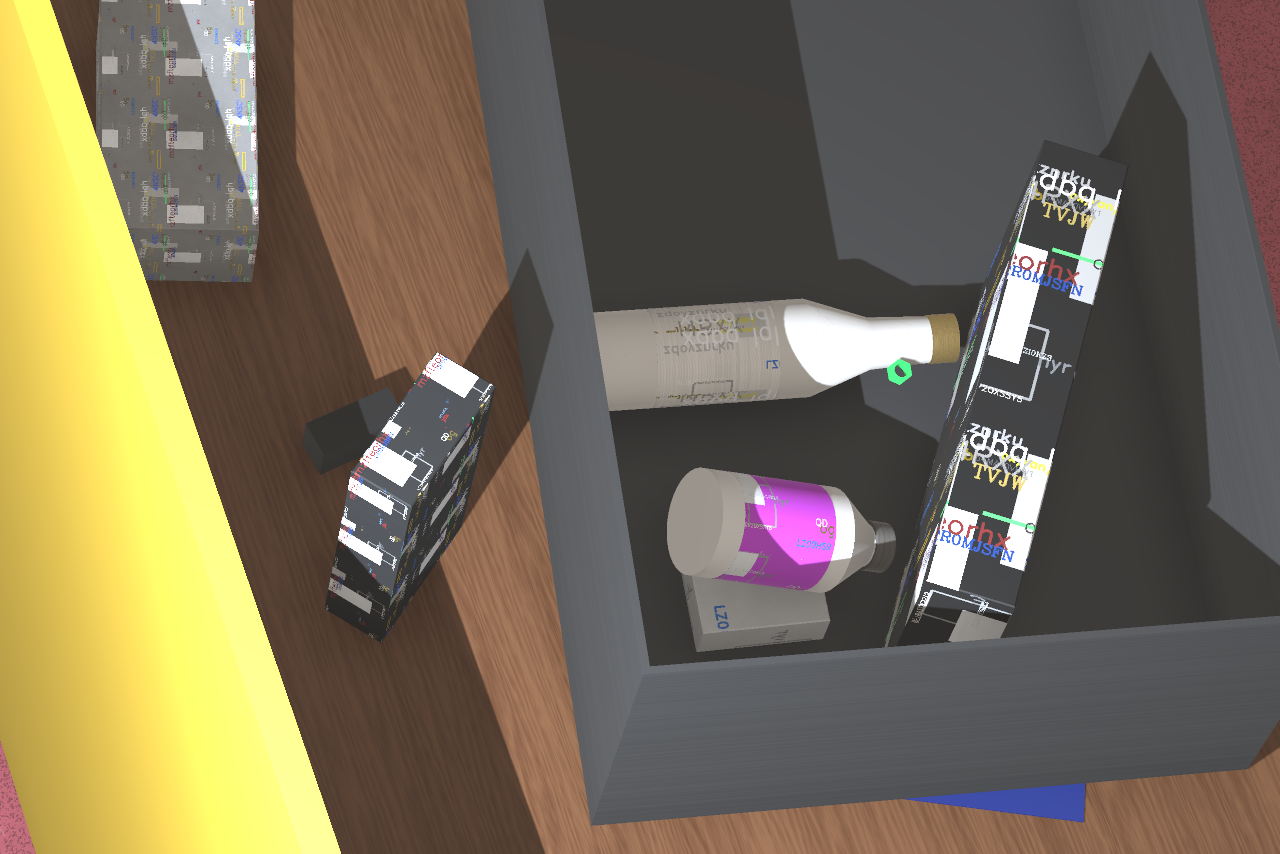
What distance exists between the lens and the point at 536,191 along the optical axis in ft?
9.45

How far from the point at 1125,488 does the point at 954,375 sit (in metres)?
0.13

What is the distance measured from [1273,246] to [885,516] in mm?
1126

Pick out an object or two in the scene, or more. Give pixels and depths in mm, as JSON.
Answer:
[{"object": "box", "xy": [182, 133], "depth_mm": 2940}, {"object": "block", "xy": [347, 430], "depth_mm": 2910}]

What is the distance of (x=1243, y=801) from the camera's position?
2913 mm

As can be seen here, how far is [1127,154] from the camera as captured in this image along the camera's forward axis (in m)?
3.06

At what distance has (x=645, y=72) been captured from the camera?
307.8 cm

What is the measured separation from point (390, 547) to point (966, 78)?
56.6 cm

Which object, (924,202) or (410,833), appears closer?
(410,833)

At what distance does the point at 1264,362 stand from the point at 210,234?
63.0 cm

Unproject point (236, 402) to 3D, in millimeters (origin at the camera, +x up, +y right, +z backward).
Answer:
(15, -243, -2939)

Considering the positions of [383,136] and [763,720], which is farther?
[383,136]

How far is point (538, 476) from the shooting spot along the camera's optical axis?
2.94 meters

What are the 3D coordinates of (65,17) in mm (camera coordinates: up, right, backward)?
(255, -358, -3043)

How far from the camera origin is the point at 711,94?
121.17 inches

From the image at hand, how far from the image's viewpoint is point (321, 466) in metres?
2.92

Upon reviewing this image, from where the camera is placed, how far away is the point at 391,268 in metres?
3.00
